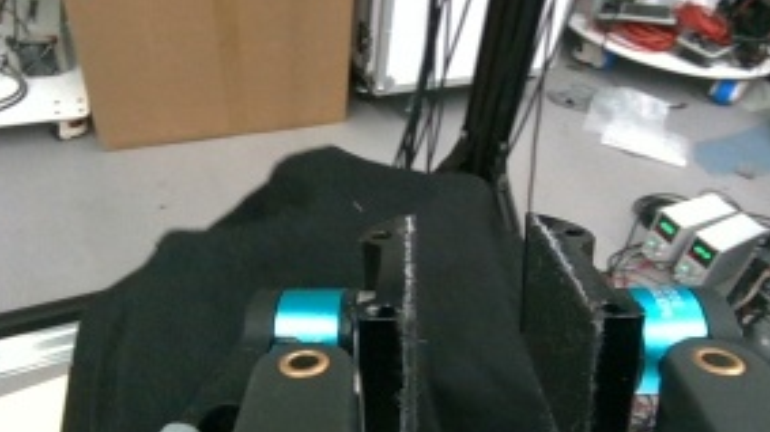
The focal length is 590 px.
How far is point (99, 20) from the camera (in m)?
1.48
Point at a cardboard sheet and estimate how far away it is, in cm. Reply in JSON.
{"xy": [202, 4], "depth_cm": 154.1}
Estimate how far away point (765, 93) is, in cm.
253.5
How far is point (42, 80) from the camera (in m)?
1.78
